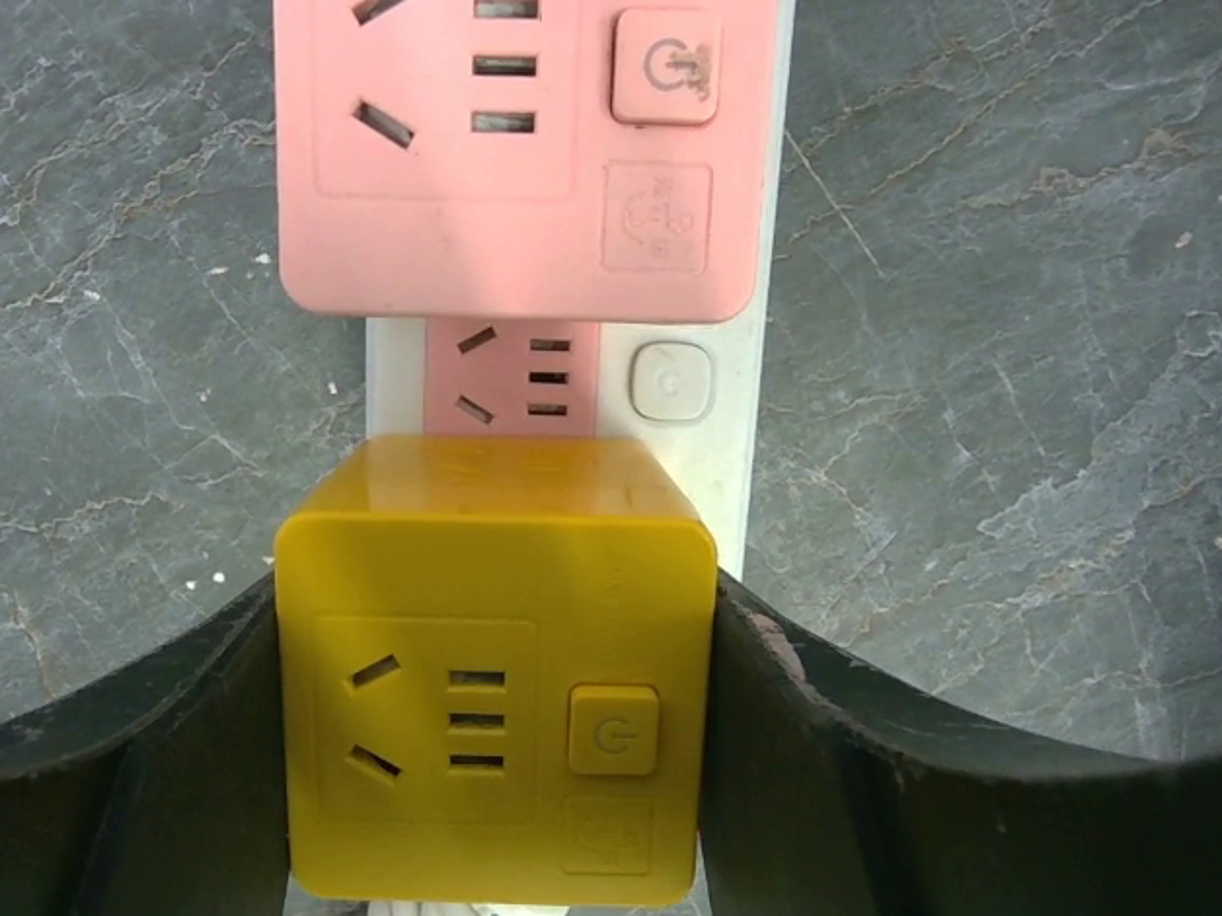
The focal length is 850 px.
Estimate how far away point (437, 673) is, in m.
0.11
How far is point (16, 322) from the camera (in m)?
0.19
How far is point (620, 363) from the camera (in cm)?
16.3
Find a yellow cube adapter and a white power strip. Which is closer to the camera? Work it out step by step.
Yellow cube adapter: at (497, 564), depth ≈ 11.1 cm
White power strip: at (681, 379), depth ≈ 16.3 cm
Comparison: 11.1 < 16.3
Answer: yellow cube adapter
